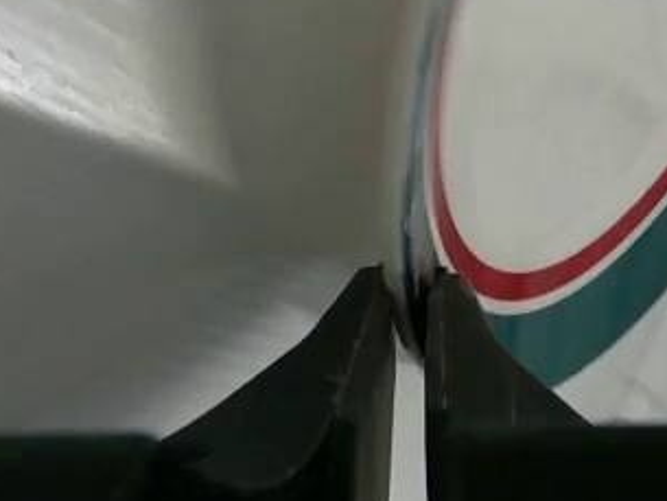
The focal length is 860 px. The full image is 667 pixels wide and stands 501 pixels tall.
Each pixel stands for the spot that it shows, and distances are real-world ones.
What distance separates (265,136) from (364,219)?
0.097 feet

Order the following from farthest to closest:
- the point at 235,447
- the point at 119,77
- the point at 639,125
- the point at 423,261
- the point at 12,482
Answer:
the point at 639,125 > the point at 423,261 > the point at 119,77 > the point at 235,447 > the point at 12,482

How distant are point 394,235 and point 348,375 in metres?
0.062

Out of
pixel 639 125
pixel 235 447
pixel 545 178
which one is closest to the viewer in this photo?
pixel 235 447

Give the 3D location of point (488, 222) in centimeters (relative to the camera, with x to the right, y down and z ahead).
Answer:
(3.2, -0.6, 17.5)

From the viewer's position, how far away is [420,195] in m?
0.157

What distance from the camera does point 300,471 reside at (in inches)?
2.45

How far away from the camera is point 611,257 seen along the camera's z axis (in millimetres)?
216

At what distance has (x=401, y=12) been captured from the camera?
0.471 ft

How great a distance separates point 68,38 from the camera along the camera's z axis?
0.106 metres

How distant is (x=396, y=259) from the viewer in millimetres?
156

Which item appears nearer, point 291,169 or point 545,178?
point 291,169

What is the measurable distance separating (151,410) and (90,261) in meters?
0.029

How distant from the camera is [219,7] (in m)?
0.118

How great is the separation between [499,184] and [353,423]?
0.329 ft

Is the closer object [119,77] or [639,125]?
[119,77]

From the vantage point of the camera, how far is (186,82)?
4.71 inches

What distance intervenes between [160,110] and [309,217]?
36 mm

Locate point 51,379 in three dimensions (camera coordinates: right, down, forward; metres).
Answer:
(-0.038, 0.017, 0.123)

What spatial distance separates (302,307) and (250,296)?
0.013m

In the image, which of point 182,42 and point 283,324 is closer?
point 182,42

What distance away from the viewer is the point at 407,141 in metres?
0.152

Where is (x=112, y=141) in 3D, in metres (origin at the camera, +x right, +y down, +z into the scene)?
(-0.028, -0.014, 0.116)
